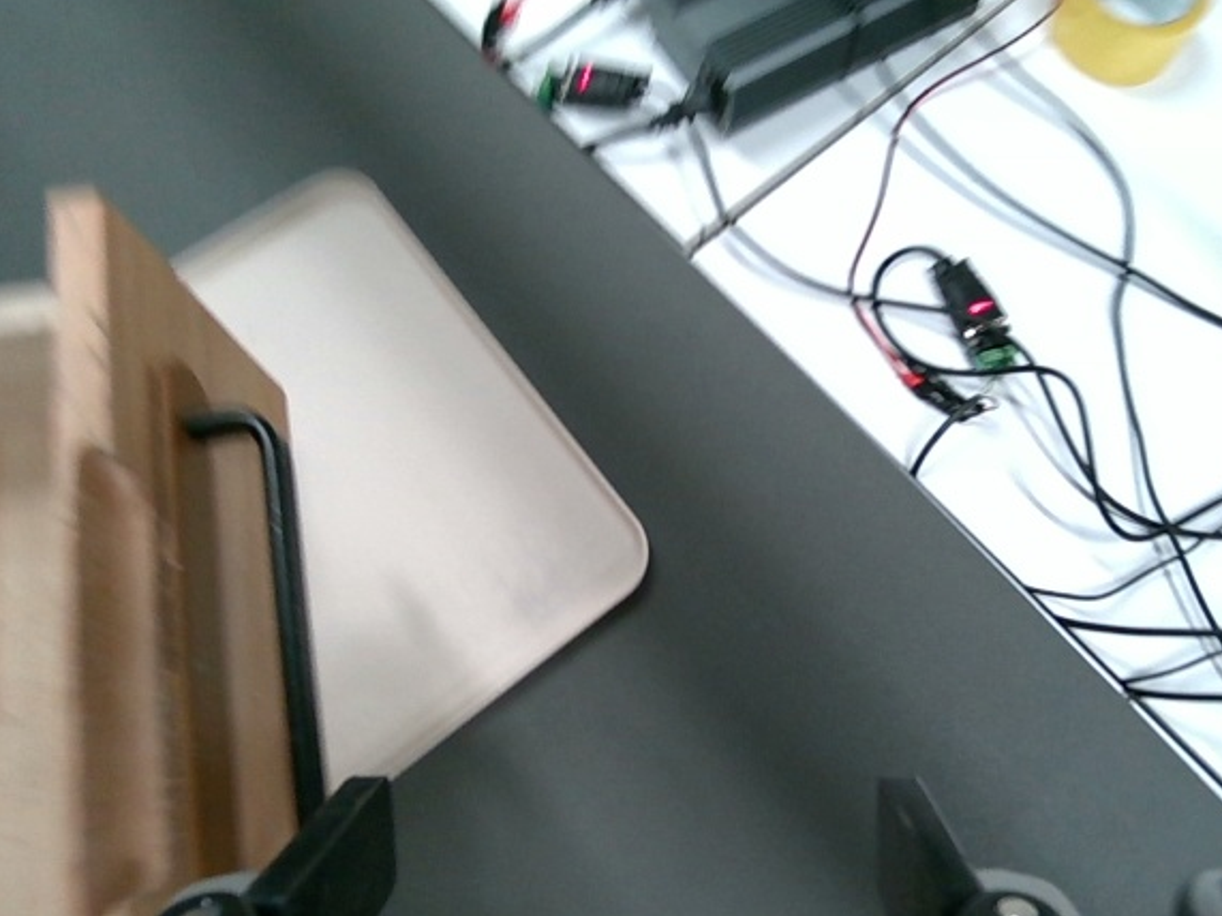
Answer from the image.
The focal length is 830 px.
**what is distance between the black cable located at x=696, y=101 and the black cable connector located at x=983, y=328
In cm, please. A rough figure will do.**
28 centimeters

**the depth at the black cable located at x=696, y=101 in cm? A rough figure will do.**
63 centimeters

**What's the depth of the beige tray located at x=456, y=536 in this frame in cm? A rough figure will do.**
54 centimeters

